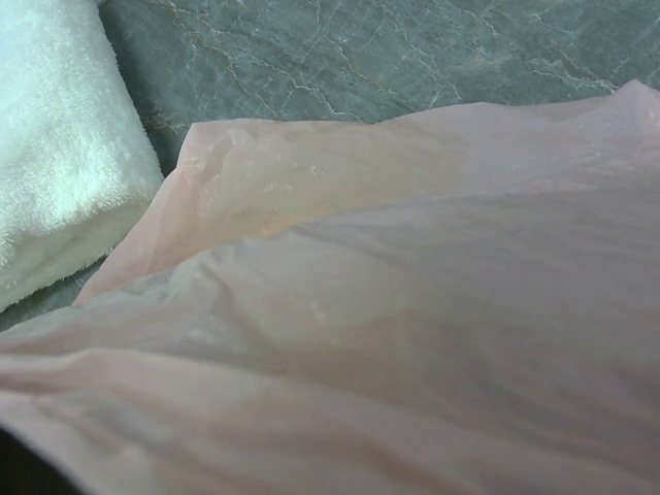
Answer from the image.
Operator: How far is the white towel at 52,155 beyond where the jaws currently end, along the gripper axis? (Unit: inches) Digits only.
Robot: 3.0
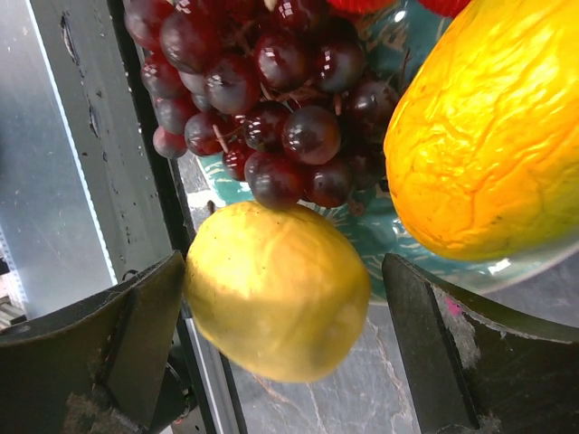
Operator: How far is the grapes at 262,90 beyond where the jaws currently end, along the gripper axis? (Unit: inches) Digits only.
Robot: 1.5
